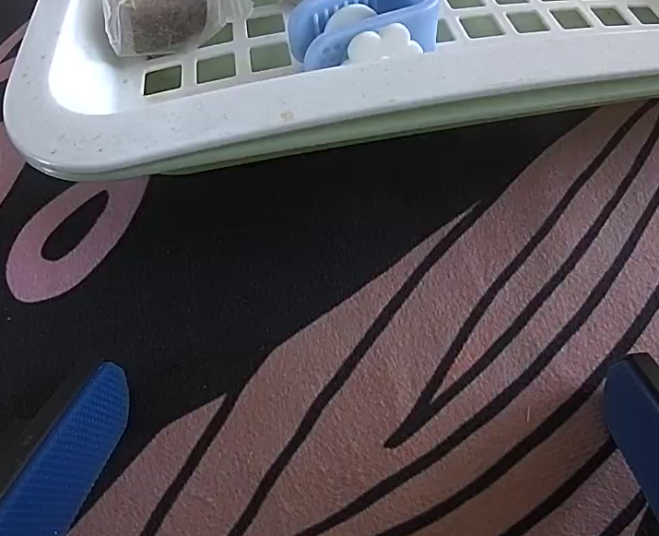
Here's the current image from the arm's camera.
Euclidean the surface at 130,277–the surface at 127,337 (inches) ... 0.6
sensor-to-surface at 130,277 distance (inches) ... 5.2
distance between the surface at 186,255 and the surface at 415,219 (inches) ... 2.2
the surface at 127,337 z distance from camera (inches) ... 4.9
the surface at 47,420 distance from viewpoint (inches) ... 3.4
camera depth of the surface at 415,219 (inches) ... 5.3
